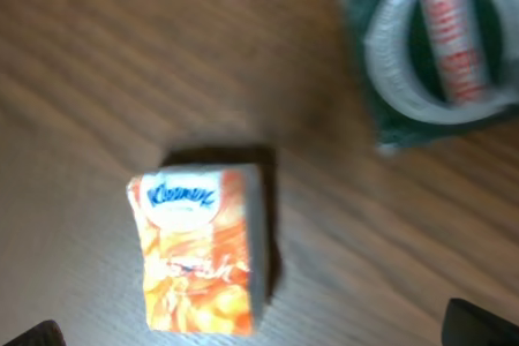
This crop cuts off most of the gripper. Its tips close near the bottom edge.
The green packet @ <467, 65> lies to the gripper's right.
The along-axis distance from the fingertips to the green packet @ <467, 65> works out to 6.7 centimetres.
